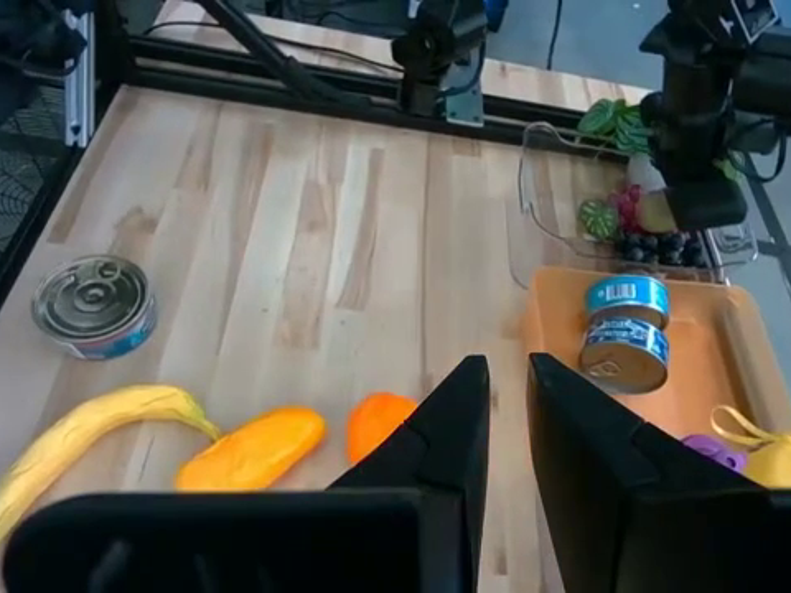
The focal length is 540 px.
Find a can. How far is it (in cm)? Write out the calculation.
Pixel: (94, 313)
Edges: (75, 260), (112, 357)
Span in the image = sqrt((112 - 75)^2 + (357 - 260)^2) = 104 px
Real span: about 9.0 cm
Distance from the camera = focal length * real span / span in the image = 540 * 9.0 / 104 = 46.7 cm
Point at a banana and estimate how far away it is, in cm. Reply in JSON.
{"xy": [142, 402], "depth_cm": 42.2}
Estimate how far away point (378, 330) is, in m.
0.538
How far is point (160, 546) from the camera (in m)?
0.035
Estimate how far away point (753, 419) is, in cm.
55.8
